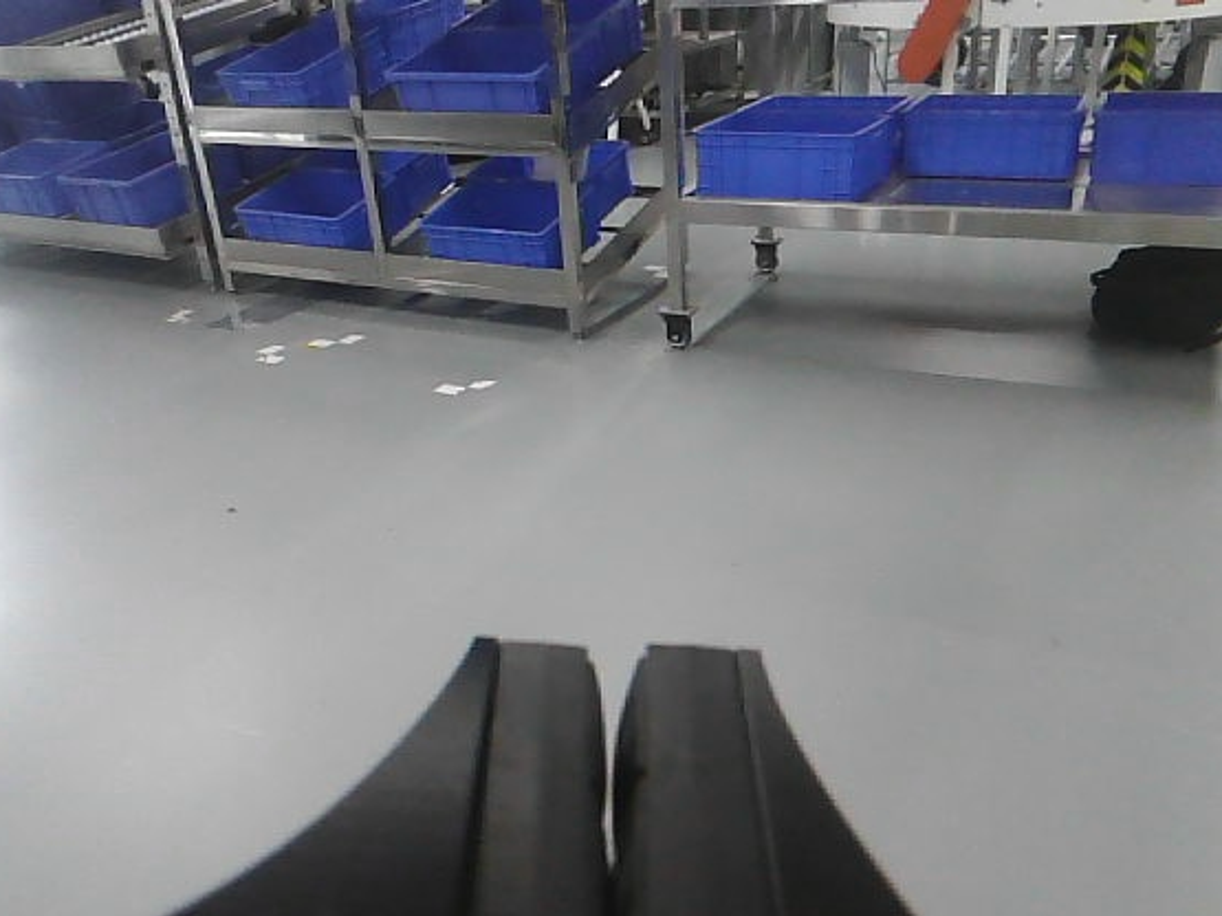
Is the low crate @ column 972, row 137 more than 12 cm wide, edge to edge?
Yes.
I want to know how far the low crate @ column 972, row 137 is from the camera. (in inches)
Maybe 102.7 in.
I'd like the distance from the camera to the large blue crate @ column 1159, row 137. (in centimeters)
Looks like 244.6 cm.
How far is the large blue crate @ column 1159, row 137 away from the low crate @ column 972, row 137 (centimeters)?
About 39.8 cm, straight-line.
